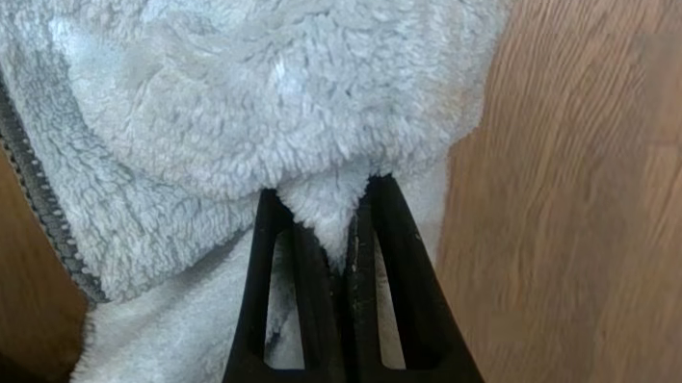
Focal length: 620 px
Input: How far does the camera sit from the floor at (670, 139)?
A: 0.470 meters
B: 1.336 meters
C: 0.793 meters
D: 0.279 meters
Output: A
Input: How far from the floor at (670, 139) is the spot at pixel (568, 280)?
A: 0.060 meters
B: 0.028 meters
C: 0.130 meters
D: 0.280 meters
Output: C
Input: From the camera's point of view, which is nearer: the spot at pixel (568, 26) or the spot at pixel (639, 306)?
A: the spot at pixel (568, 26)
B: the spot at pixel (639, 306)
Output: A
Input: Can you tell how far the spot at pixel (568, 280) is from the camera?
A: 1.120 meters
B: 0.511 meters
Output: B
